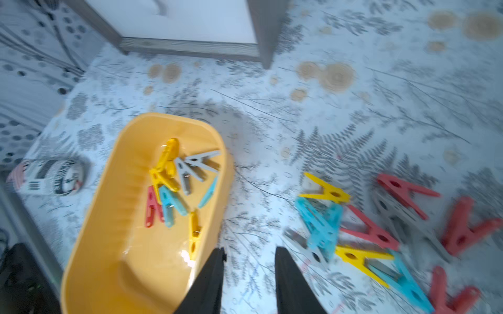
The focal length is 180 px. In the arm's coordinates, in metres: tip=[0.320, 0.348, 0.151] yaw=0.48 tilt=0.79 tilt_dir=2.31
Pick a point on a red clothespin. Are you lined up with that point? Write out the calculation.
Red clothespin: at (453, 238)
Where the gripper would land, going straight down: (276, 232)
Error right in the picture: about 0.170 m
Error up in the picture: about 0.003 m
Picture right, in the arm's axes = (cos(yaw), sin(yaw)) = (cos(0.48), sin(0.48)) = (0.887, 0.462)
Picture up, in the arm's axes = (-sin(yaw), cos(yaw)) = (-0.462, 0.887)
Move = error right * picture right + error up * picture up = 0.170 * (0.887, 0.462) + 0.003 * (-0.462, 0.887) = (0.149, 0.081) m
Target = tip + move = (0.320, 0.348) + (0.149, 0.081) = (0.469, 0.429) m
Length of the move = sqrt(0.149^2 + 0.081^2) = 0.170 m
Lined up (within 0.02 m)? 0.170 >= 0.02, so no
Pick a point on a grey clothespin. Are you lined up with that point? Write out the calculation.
Grey clothespin: at (194, 160)
Where the gripper would land, going straight down: (276, 232)
Error right in the picture: about -0.114 m
Error up in the picture: about 0.091 m
Picture right, in the arm's axes = (cos(yaw), sin(yaw)) = (cos(0.48), sin(0.48)) = (0.887, 0.462)
Picture up, in the arm's axes = (-sin(yaw), cos(yaw)) = (-0.462, 0.887)
Move = error right * picture right + error up * picture up = -0.114 * (0.887, 0.462) + 0.091 * (-0.462, 0.887) = (-0.143, 0.028) m
Target = tip + move = (0.320, 0.348) + (-0.143, 0.028) = (0.177, 0.376) m
Length of the move = sqrt((-0.143)^2 + 0.028^2) = 0.146 m
Lined up (within 0.02 m)? 0.146 >= 0.02, so no
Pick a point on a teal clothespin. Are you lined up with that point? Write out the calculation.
Teal clothespin: at (406, 286)
Where the gripper would land, going straight down: (276, 232)
Error right in the picture: about 0.125 m
Error up in the picture: about -0.040 m
Picture right, in the arm's axes = (cos(yaw), sin(yaw)) = (cos(0.48), sin(0.48)) = (0.887, 0.462)
Picture up, in the arm's axes = (-sin(yaw), cos(yaw)) = (-0.462, 0.887)
Move = error right * picture right + error up * picture up = 0.125 * (0.887, 0.462) + (-0.040) * (-0.462, 0.887) = (0.129, 0.022) m
Target = tip + move = (0.320, 0.348) + (0.129, 0.022) = (0.449, 0.370) m
Length of the move = sqrt(0.129^2 + 0.022^2) = 0.131 m
Lined up (within 0.02 m)? 0.131 >= 0.02, so no
